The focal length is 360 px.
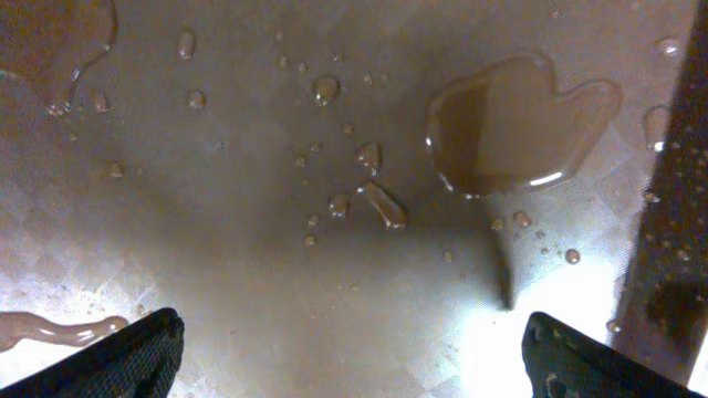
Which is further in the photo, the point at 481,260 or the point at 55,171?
the point at 55,171

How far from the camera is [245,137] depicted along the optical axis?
0.108 meters

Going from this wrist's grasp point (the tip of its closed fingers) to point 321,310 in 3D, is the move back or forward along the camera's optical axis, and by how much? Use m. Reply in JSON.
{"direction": "forward", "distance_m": 0.023}

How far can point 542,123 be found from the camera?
0.091 meters

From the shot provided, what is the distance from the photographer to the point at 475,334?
109 mm

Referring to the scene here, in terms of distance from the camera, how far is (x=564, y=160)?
0.092m

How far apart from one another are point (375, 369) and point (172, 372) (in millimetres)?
62

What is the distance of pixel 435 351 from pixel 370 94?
0.081 m

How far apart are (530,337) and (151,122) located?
0.418 feet

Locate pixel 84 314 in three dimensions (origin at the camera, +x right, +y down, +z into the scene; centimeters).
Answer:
(-10.3, 4.5, 13.7)

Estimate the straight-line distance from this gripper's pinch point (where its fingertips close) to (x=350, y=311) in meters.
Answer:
0.021

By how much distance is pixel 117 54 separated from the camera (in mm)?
111

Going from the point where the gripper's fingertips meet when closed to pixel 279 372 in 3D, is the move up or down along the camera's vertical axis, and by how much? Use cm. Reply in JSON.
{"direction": "down", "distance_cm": 2.7}

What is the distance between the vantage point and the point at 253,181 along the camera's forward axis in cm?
11.1

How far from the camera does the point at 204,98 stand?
0.355 ft

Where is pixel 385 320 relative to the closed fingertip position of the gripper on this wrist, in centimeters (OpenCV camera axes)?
(1.1, 0.4, 2.0)

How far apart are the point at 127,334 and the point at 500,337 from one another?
0.323ft

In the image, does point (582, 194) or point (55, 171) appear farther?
point (55, 171)

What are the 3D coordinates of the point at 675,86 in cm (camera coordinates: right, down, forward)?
(7.6, -2.6, 8.3)

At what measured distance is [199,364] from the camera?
131 millimetres

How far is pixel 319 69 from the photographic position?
10.0cm

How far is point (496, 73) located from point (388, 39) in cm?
2.9

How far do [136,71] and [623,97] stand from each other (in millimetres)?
135

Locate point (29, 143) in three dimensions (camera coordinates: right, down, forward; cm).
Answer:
(-11.3, -1.9, 12.5)
